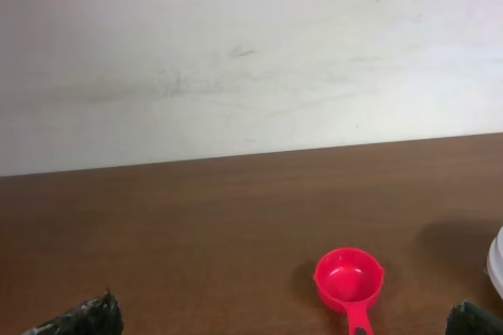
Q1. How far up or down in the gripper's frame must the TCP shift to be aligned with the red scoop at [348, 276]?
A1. 0.137 metres down

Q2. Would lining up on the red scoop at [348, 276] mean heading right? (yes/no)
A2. yes

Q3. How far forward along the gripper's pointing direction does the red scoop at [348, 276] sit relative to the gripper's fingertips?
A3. approx. 0.186 metres

